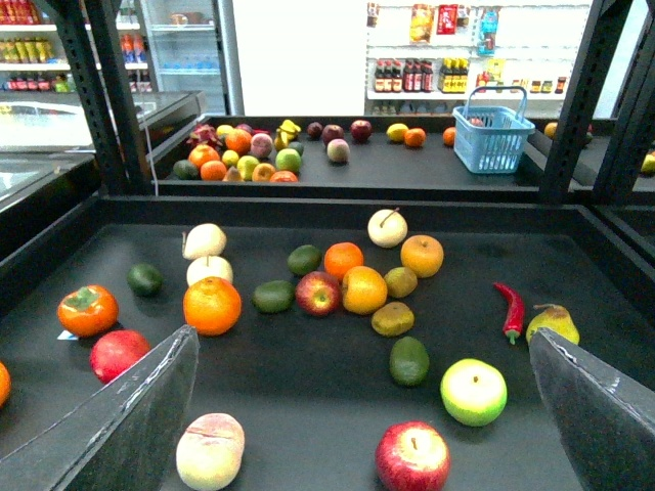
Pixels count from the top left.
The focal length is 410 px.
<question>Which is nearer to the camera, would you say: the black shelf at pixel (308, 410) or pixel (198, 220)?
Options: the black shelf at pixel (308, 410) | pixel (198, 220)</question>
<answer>the black shelf at pixel (308, 410)</answer>
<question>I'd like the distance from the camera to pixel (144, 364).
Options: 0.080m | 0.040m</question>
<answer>0.080m</answer>
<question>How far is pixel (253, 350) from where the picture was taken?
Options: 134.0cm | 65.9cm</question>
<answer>65.9cm</answer>
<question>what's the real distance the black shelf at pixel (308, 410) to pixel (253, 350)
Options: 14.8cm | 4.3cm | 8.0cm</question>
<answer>14.8cm</answer>
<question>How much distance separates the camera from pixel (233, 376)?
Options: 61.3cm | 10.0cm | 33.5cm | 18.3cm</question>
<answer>61.3cm</answer>
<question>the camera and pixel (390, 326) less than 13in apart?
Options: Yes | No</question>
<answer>No</answer>
